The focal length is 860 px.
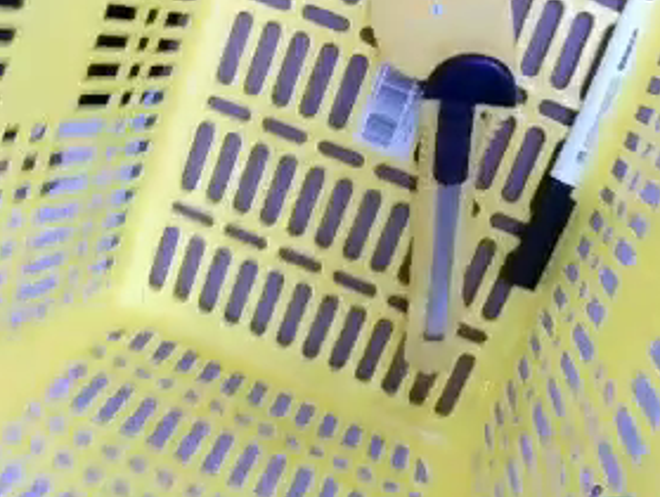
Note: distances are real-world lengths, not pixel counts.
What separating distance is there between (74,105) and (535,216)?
0.197 meters

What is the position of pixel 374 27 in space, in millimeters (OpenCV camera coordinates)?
(19, -91, 343)

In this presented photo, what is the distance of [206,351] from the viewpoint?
40.7 cm

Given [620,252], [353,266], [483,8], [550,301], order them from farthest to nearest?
[353,266], [550,301], [483,8], [620,252]

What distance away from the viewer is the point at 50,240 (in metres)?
0.336

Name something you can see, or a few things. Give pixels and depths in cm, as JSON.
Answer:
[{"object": "round yellow tape measure", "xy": [441, 1], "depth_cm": 33.3}, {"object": "black marker", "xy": [578, 133], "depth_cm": 35.5}, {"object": "basket", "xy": [13, 173], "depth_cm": 29.0}, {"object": "utility knife", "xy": [441, 233], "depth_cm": 35.8}]

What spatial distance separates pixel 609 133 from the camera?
352 millimetres

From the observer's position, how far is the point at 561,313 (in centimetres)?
34.5

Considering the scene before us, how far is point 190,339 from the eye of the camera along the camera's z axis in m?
0.410

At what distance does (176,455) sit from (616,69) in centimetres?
24.3

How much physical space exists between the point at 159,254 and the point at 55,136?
4.60 inches

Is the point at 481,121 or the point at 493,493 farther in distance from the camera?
the point at 481,121

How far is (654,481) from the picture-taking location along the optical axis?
8.21 inches

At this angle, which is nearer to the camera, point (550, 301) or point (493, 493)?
point (493, 493)

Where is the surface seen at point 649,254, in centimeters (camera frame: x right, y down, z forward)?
(10.6, 0.2, 27.2)

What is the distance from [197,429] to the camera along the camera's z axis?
1.161 ft

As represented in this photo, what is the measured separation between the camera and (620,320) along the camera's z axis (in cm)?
27.4

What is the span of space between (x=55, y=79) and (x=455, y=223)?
0.172 metres
